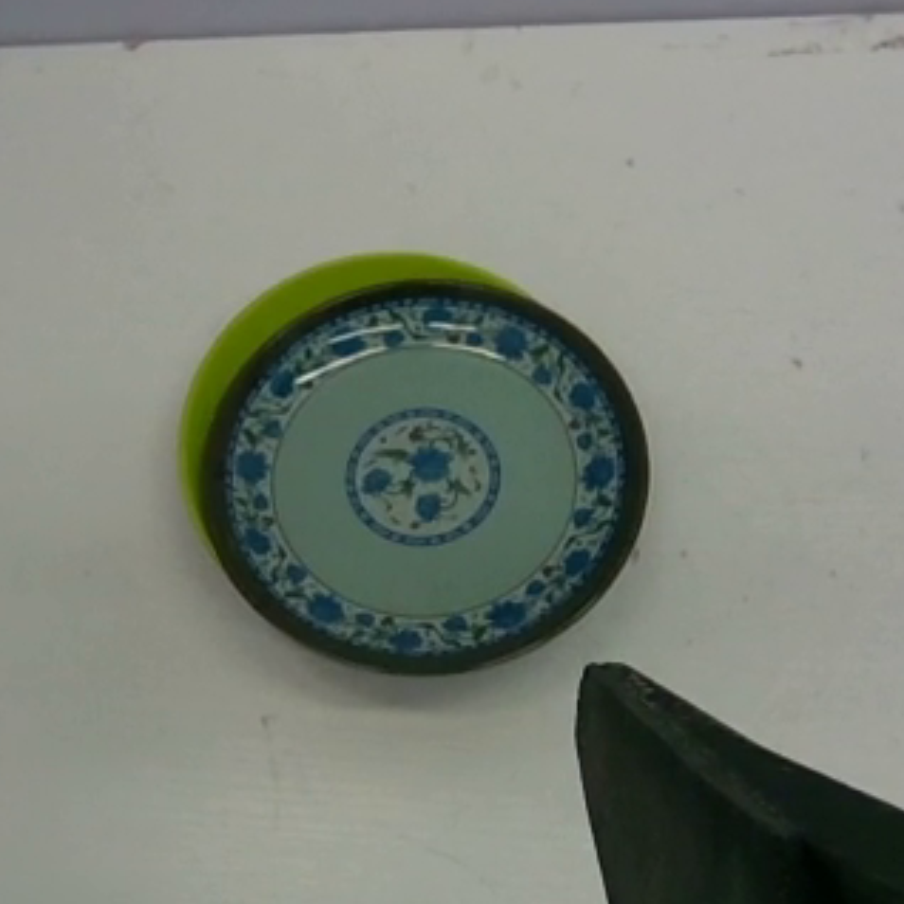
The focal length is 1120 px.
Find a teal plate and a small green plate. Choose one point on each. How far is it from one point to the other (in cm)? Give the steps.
Teal plate: at (422, 479), depth ≈ 38.7 cm
Small green plate: at (334, 280), depth ≈ 42.1 cm
Offset in the image plane ≈ 8.4 cm
Depth offset = 42.1 − 38.7 = 3.4 cm
Straight-line distance = √(offset in the image plane² + depth offset²) = √(8.4² + 3.4²) = 9.1 cm
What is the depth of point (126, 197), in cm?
47.2
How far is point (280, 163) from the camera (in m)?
0.468
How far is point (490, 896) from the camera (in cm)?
36.2
